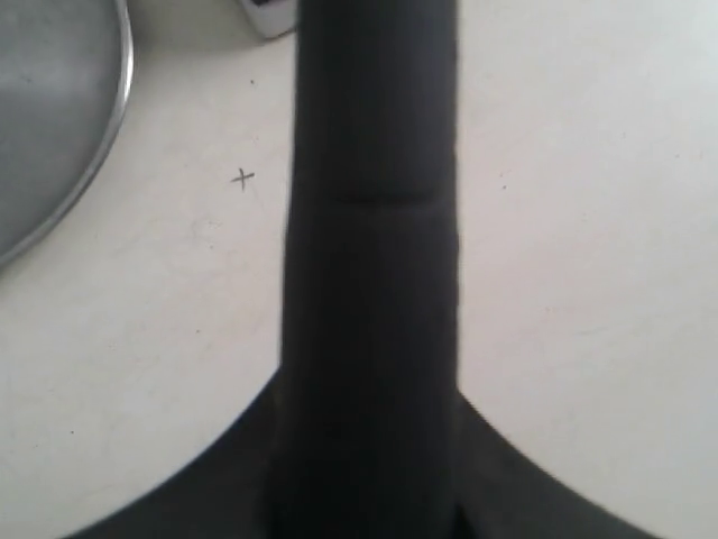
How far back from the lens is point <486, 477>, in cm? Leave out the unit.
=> 7.2
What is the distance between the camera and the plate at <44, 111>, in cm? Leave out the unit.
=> 23.3
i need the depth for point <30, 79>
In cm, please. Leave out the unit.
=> 23.5
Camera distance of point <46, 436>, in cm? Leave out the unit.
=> 21.9
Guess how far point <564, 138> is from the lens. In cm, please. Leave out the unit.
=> 23.7
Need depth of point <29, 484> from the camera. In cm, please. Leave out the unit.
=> 21.7
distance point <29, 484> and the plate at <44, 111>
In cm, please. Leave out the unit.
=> 14.9
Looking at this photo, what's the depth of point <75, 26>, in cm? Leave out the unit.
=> 23.7
